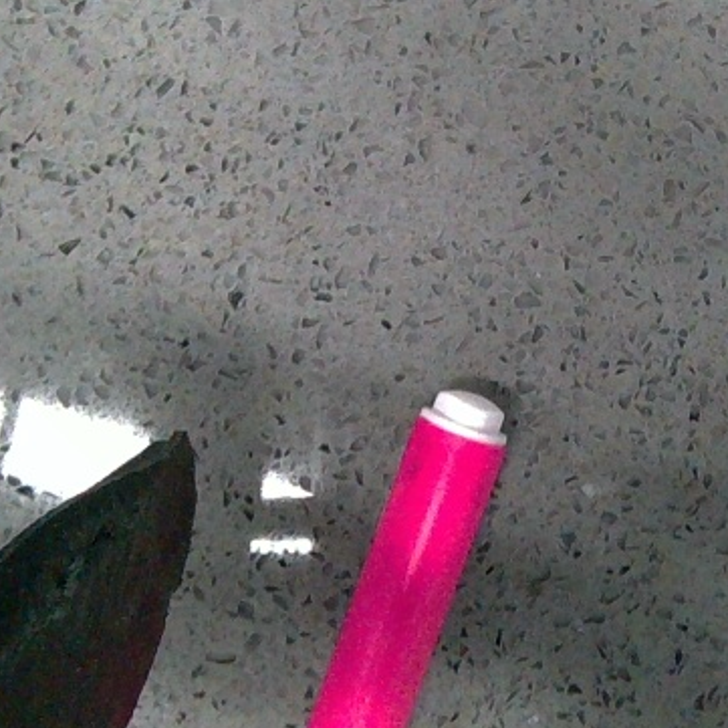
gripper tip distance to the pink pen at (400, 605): 3.7 cm
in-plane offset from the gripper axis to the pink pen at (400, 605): 1.6 cm to the left, 3.2 cm down
